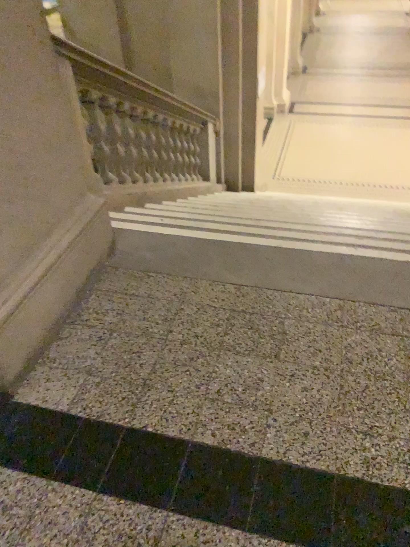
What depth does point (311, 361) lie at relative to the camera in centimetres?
152

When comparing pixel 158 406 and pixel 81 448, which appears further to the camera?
pixel 158 406

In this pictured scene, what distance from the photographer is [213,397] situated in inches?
55.9

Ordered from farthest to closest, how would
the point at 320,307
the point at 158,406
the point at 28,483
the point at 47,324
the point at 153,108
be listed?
the point at 153,108 → the point at 320,307 → the point at 47,324 → the point at 158,406 → the point at 28,483

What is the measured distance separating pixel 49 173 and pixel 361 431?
1292mm

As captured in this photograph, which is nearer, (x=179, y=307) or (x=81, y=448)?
(x=81, y=448)

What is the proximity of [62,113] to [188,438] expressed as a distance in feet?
3.77

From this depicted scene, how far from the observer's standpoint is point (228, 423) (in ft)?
4.41

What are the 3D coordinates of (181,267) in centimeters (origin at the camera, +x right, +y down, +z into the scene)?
(-10, 0, 193)

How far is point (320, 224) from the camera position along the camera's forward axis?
2771mm

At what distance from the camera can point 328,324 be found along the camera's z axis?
5.41ft

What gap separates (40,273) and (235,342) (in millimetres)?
712

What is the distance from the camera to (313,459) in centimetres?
125

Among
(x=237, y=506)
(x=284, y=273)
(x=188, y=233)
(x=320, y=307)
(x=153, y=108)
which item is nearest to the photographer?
(x=237, y=506)

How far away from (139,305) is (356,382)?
33.1 inches

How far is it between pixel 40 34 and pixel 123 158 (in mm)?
1792

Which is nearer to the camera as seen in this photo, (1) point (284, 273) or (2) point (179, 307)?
(2) point (179, 307)

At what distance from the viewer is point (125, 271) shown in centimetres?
195

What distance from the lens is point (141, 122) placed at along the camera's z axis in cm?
345

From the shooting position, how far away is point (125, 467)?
1255mm

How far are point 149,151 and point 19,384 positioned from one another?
252 cm

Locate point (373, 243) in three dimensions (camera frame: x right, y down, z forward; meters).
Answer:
(0.88, -0.12, 2.35)

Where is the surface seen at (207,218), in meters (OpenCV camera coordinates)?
(0.02, -0.29, 2.61)
